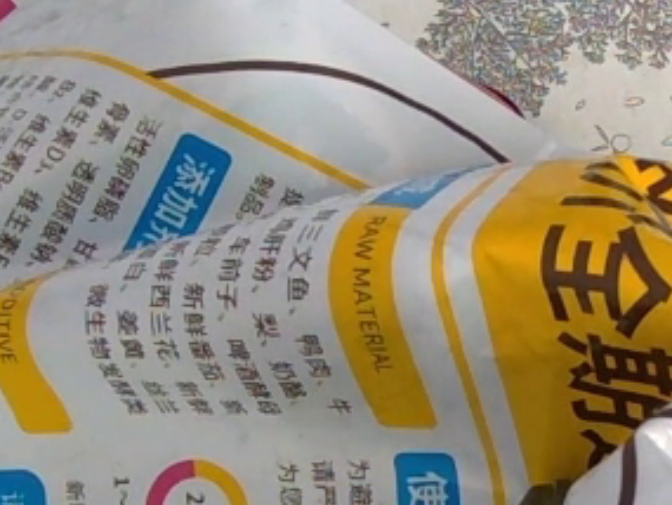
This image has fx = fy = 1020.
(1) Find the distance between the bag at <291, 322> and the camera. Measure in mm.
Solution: About 156 mm
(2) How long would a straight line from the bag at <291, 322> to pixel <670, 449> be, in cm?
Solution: About 6.7 cm
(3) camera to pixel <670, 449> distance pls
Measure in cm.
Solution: About 10.5 cm
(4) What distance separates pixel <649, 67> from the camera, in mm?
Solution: About 350 mm
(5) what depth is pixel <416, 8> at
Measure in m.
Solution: About 0.348 m
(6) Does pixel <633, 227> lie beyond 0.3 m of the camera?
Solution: Nope
